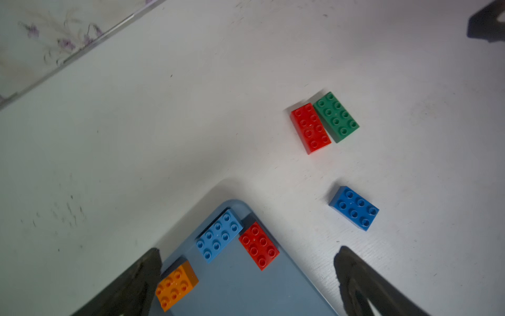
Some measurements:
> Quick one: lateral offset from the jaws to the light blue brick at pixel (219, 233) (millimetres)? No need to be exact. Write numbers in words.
left forty-two millimetres
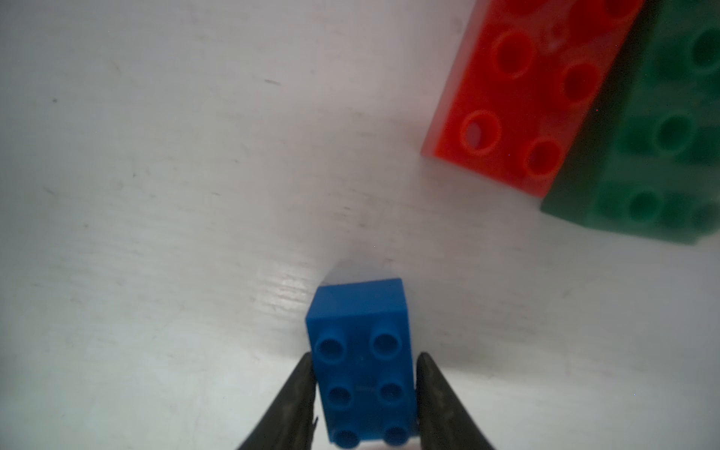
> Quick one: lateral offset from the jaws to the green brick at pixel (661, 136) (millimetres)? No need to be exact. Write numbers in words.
right seventy-four millimetres
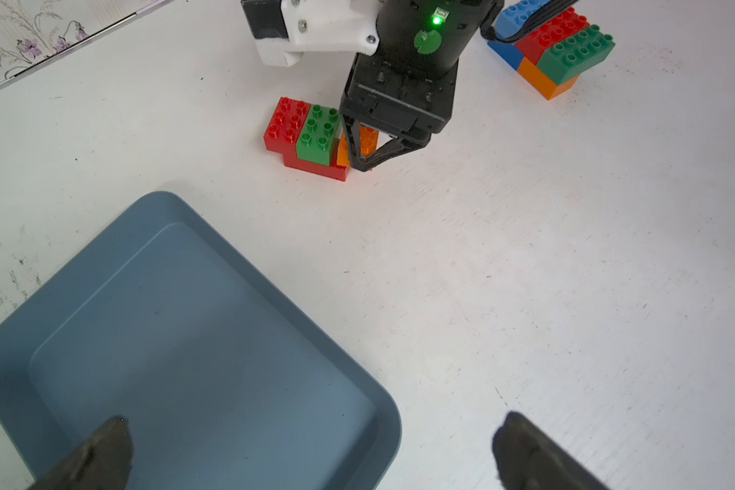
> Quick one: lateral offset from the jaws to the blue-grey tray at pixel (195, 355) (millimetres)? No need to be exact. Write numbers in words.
left ninety-eight millimetres
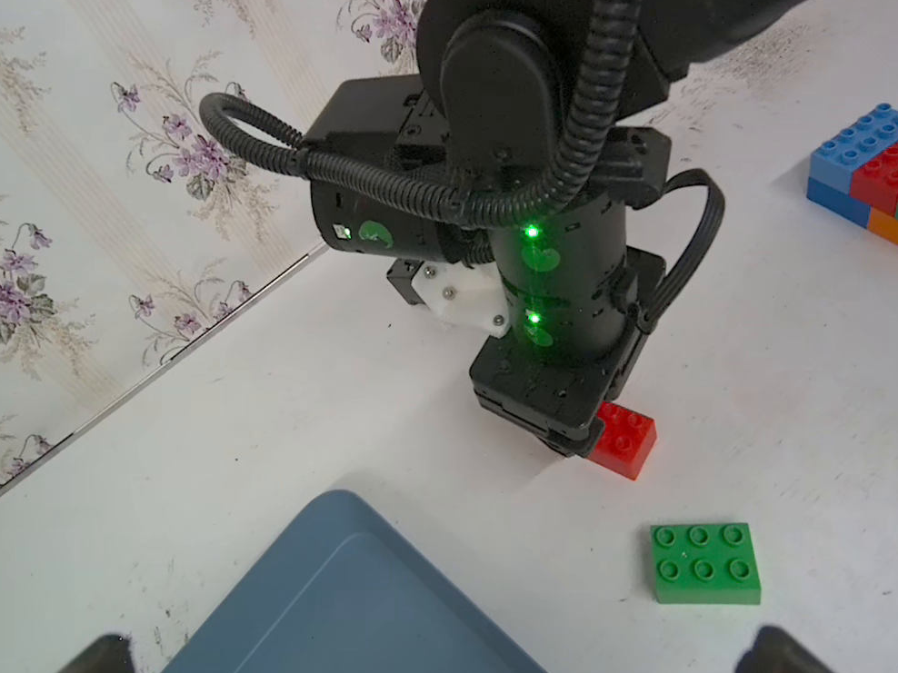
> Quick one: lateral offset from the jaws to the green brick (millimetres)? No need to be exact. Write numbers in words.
right one hundred thirty-two millimetres
